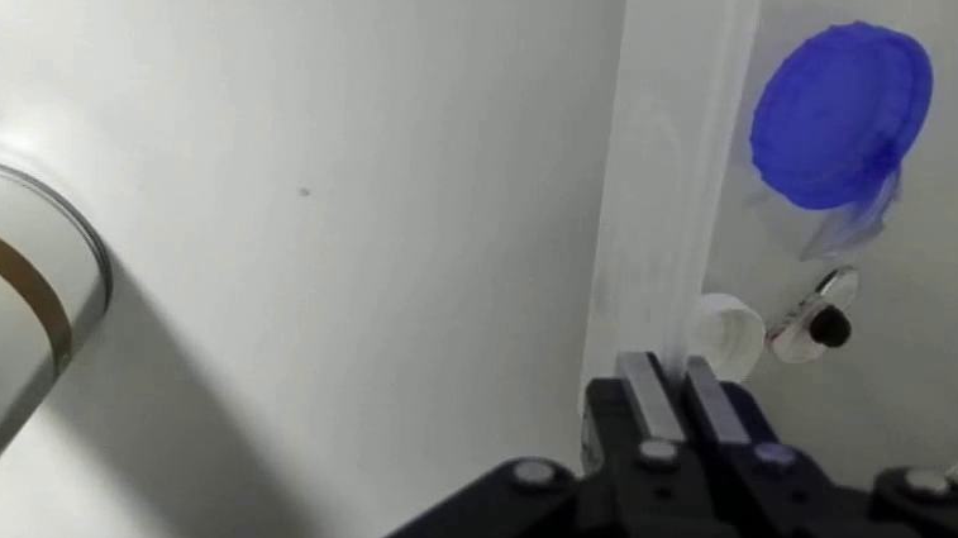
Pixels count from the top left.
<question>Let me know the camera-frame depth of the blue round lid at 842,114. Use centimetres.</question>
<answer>22.3</answer>
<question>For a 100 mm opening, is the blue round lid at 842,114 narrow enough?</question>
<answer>yes</answer>
